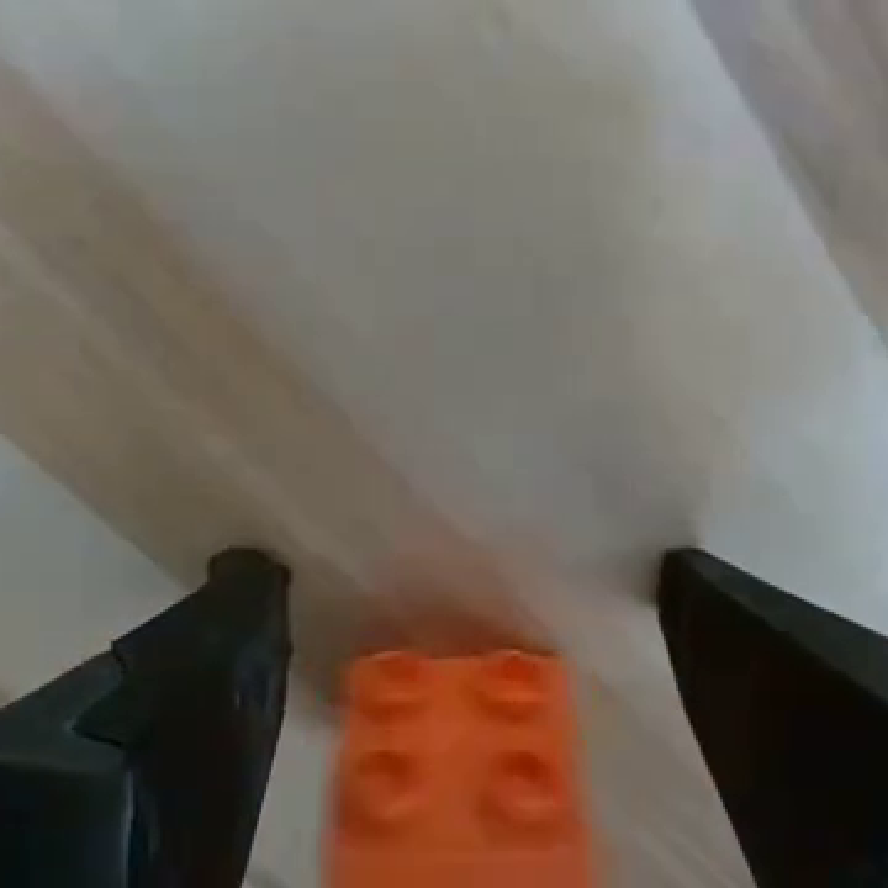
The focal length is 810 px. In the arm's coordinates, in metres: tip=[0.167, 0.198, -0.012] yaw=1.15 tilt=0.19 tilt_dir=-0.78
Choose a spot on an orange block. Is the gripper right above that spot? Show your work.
Orange block: at (457, 790)
Going straight down, the gripper lands at: (488, 589)
Gap right in the image ≈ -0.003 m
Gap up in the image ≈ -0.007 m
Image right, in the arm's axes = (cos(yaw), sin(yaw)) = (cos(1.15), sin(1.15)) = (0.408, 0.913)
Image up, in the arm's axes = (-sin(yaw), cos(yaw)) = (-0.913, 0.408)
Move = gap right × image right + gap up × image up = -0.003 × (0.408, 0.913) + (-0.007) × (-0.913, 0.408) = (0.005, -0.006) m
New position = tip + move = (0.167, 0.198) + (0.005, -0.006) = (0.172, 0.192) m
Distance to move = √(0.005² + (-0.006)²) = 0.008 m
Lined up (within 0.02 m)? 0.008 < 0.02, so yes
